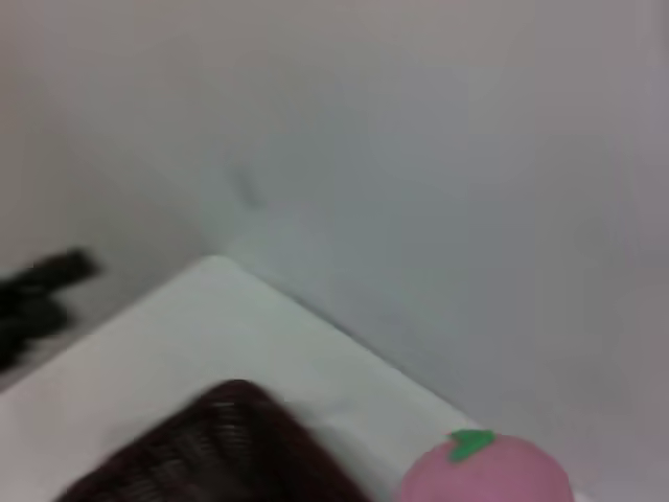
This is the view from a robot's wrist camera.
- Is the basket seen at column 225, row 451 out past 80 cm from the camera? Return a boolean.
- False
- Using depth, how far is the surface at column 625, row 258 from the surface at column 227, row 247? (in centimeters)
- ~50 cm
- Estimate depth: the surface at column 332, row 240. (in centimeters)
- ~47 cm
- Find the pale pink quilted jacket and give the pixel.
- Not in view
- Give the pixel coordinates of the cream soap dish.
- Not in frame
